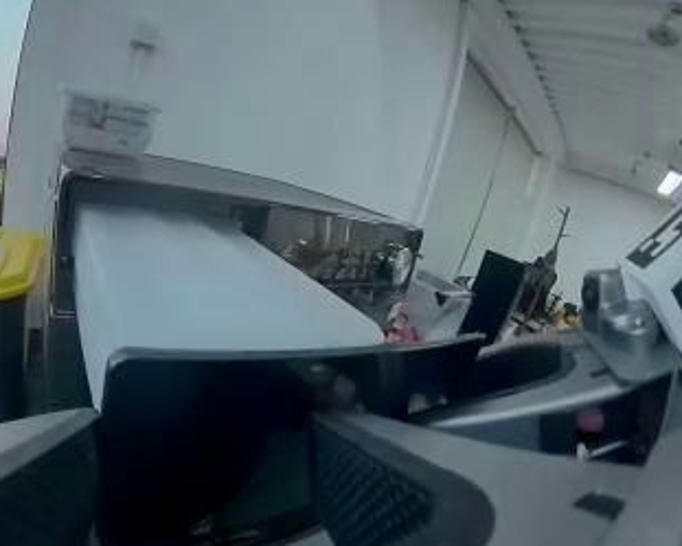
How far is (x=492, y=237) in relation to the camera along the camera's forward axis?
4.438 metres

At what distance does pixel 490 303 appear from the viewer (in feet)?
10.186

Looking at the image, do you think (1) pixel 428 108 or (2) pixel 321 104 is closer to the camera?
(2) pixel 321 104

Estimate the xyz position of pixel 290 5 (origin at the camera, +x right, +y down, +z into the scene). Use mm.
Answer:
(-116, -1068, 1111)

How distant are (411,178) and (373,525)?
227.1 centimetres

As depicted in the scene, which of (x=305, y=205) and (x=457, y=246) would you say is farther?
(x=457, y=246)

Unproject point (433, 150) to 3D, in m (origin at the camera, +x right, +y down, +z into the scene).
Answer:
(0.652, -0.806, 2.274)

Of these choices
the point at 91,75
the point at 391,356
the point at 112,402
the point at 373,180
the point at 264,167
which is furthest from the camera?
the point at 373,180

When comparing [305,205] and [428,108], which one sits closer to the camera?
[305,205]

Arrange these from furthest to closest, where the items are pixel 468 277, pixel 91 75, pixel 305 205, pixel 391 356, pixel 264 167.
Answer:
1. pixel 468 277
2. pixel 264 167
3. pixel 91 75
4. pixel 305 205
5. pixel 391 356

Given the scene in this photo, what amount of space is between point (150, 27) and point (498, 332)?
3.248 meters

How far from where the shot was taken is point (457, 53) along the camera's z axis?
2126 millimetres

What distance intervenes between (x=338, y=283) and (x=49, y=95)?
38.23 inches

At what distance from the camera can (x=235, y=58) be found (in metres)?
1.034

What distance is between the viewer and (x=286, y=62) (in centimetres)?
120.0

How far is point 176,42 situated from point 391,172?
141.4cm

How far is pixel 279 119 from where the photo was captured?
1.283 meters

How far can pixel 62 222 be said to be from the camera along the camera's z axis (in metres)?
0.199

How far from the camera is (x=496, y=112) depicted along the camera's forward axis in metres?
3.330

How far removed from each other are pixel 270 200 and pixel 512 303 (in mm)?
3143

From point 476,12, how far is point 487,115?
113.0 centimetres

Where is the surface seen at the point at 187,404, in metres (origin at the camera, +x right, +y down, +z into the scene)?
(-0.041, 0.039, 0.084)

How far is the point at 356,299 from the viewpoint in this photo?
513 mm
